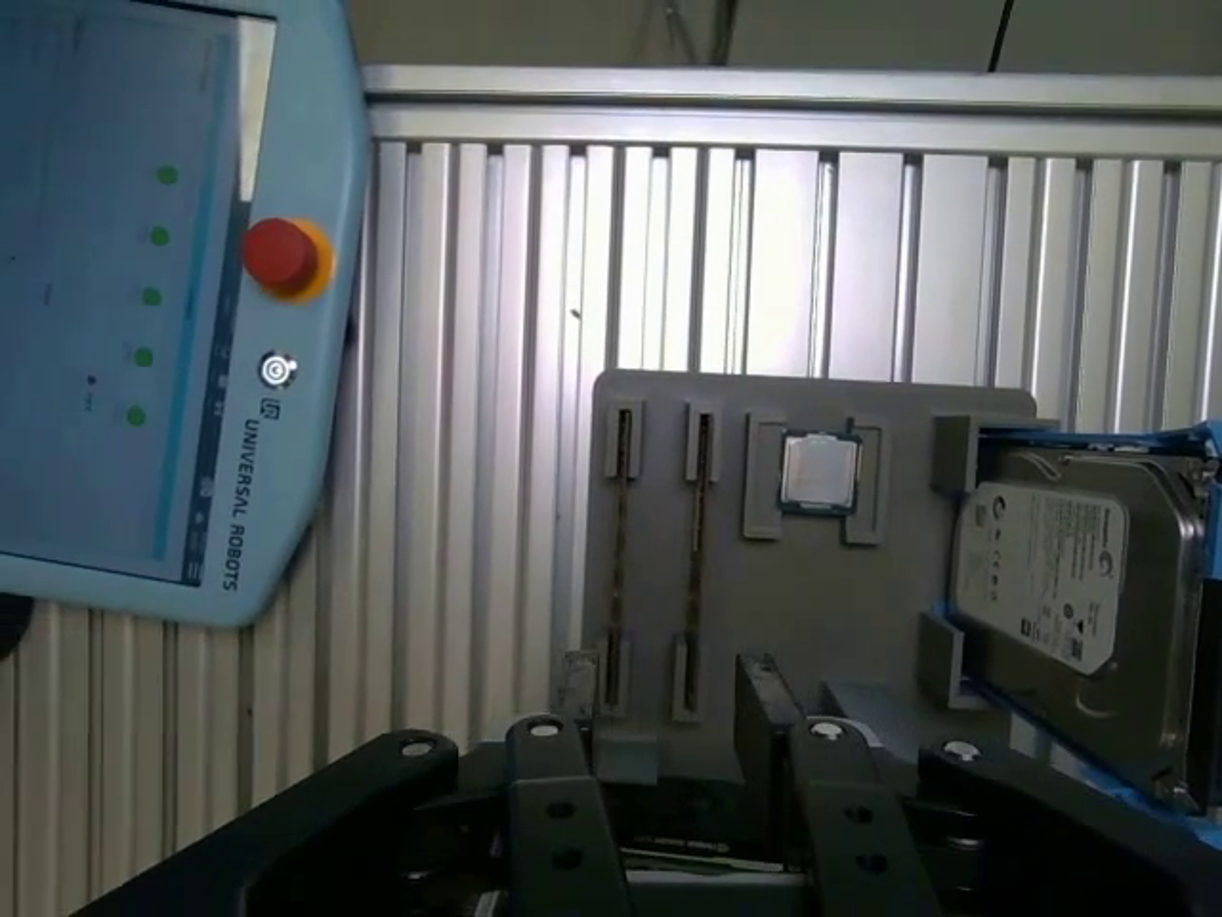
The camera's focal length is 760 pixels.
Suppose a coordinate system puts the square silver chip located at 820,470 at a higher x than the silver hard drive located at 1070,572. Toward which image side, left or right, does x increase?
1) left
2) right
Answer: 1) left
If you listed the objects in the order a Hebrew reader scans a line, which comes last, the silver hard drive located at 1070,572 or the ram located at 695,554?
1) the silver hard drive
2) the ram
Answer: 2) the ram
Does a leftward nudge carry the grey fixture plate located at 860,612 toward the centre or away from the centre of the image?
1) away from the centre
2) toward the centre
Answer: 2) toward the centre
